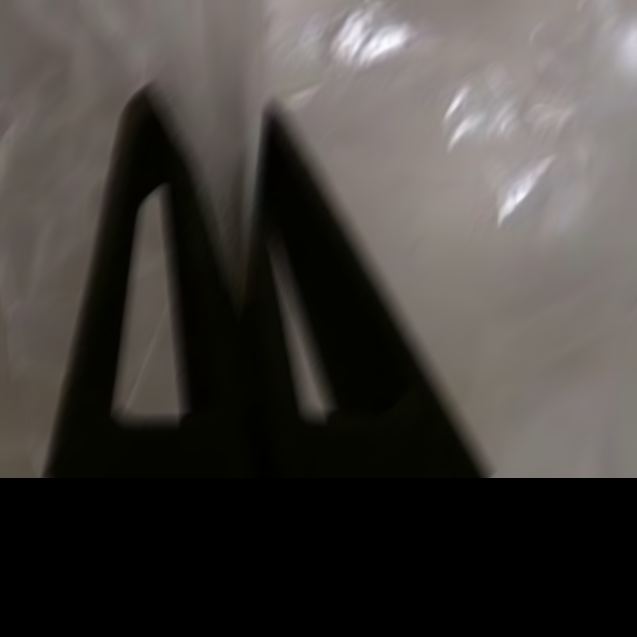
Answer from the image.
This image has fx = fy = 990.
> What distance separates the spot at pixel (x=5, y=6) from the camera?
173 millimetres
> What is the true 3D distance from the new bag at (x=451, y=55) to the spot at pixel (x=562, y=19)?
27 millimetres
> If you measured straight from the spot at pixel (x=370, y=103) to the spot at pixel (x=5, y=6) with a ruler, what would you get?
79 millimetres
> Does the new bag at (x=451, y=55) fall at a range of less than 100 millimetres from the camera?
no
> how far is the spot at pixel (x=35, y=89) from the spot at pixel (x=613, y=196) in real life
131 millimetres
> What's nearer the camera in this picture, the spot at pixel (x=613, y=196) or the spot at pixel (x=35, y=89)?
the spot at pixel (x=35, y=89)
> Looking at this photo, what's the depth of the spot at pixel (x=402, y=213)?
220 millimetres
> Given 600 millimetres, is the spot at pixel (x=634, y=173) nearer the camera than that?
yes
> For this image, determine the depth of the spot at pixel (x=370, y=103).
211 millimetres
